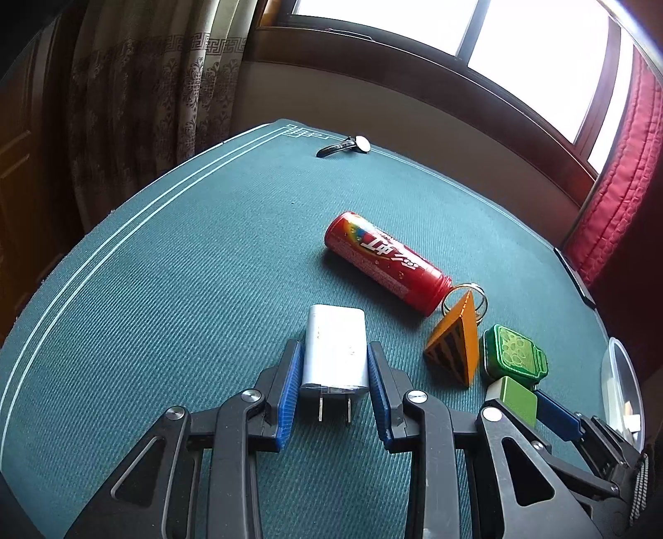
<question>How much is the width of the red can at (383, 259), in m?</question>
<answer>Roughly 0.031 m.</answer>
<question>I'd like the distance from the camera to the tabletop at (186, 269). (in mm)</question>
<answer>145 mm or so.</answer>
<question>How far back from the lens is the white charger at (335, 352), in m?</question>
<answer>Depth: 0.110 m.</answer>
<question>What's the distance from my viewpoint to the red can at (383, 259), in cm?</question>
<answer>Depth: 16.1 cm.</answer>
